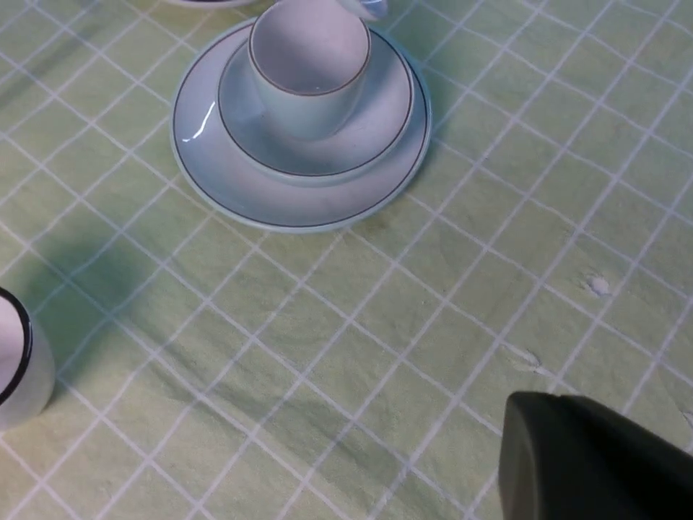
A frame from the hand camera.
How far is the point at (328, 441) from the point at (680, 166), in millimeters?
306 mm.
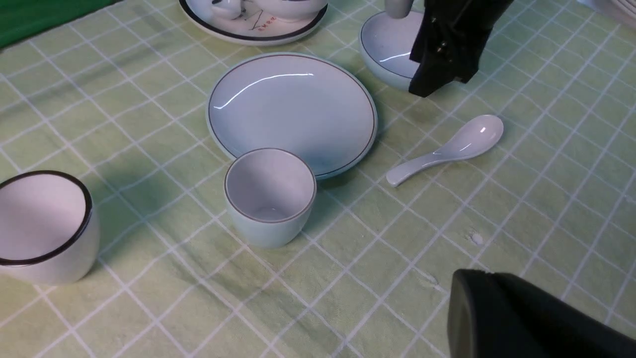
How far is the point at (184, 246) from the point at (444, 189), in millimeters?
263 mm.
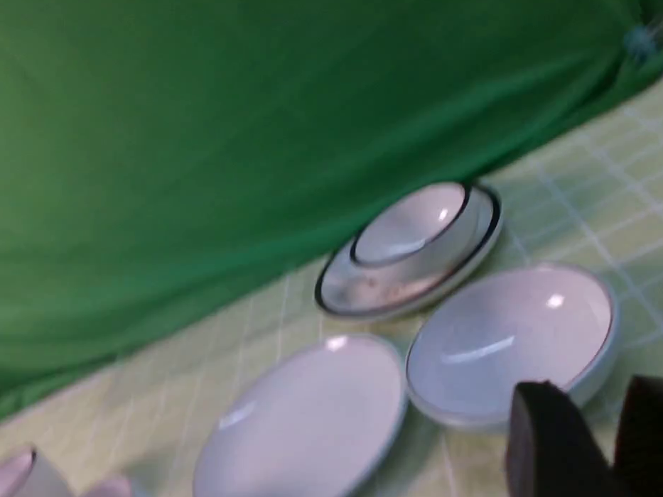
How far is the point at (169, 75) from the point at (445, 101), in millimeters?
270 mm.
